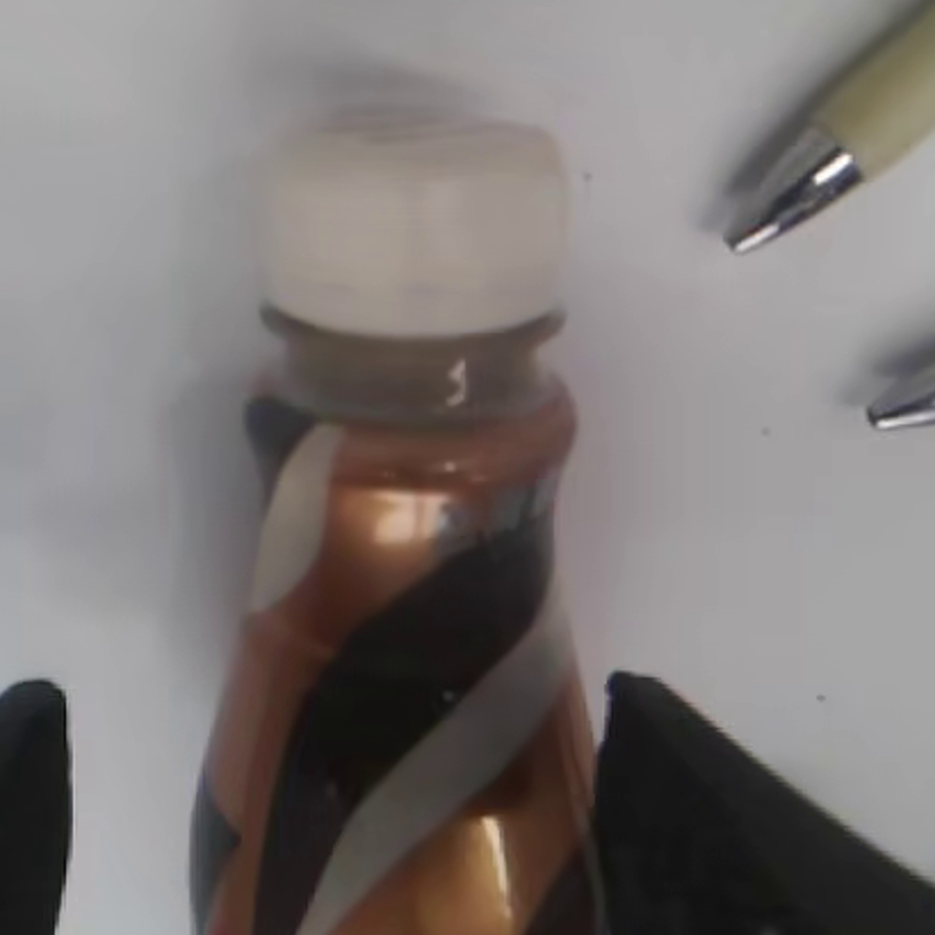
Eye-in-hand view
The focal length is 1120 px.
Determine how far the end effector tips are from the coffee bottle at (395, 708). Use a full sentence.
Answer: The distance from the fingertips to the coffee bottle at (395, 708) is 9 millimetres.
